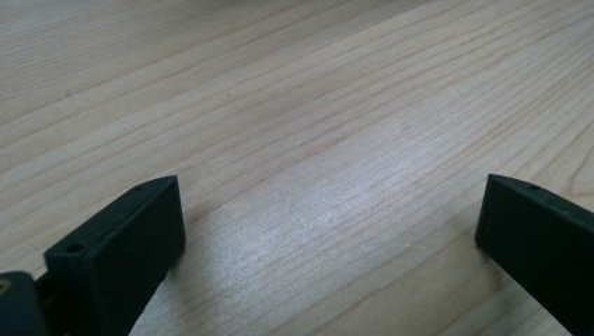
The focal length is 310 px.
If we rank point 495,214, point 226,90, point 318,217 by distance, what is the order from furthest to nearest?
point 226,90
point 318,217
point 495,214

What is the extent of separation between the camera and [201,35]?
0.15 meters

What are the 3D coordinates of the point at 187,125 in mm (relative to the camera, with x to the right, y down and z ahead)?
(-44, -17, 121)

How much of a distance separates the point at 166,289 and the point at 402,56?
138mm

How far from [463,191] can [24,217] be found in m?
0.16

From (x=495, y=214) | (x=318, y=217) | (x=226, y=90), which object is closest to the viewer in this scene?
(x=495, y=214)

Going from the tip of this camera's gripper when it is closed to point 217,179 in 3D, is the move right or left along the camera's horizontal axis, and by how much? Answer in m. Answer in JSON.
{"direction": "left", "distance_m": 0.039}

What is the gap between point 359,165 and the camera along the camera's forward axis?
11.8cm

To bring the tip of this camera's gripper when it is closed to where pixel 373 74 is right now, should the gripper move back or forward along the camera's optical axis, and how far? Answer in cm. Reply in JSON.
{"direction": "forward", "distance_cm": 2.4}

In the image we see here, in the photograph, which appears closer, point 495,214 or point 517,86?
point 495,214

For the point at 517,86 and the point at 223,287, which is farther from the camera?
the point at 517,86

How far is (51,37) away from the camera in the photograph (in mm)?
142

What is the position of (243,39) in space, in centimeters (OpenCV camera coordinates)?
(-2.6, -6.2, 14.5)

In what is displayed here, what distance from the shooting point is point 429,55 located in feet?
0.47

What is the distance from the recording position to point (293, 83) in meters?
0.13

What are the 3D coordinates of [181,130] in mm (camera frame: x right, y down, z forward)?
(-46, -15, 119)

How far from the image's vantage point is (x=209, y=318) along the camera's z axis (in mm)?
93

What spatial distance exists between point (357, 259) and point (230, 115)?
2.91 inches

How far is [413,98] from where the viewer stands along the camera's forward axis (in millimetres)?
133

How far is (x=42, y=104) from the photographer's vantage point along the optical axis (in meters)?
0.12

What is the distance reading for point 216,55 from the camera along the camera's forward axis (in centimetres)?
14.0

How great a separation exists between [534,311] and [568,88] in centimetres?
10.7

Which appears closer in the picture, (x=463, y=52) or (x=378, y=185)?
(x=378, y=185)

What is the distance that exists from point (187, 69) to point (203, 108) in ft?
0.08

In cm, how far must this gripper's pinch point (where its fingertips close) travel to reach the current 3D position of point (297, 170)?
1.2

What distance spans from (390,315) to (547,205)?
0.05 m

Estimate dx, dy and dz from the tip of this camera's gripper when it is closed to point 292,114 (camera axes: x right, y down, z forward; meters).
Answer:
(-0.012, -0.030, 0.012)
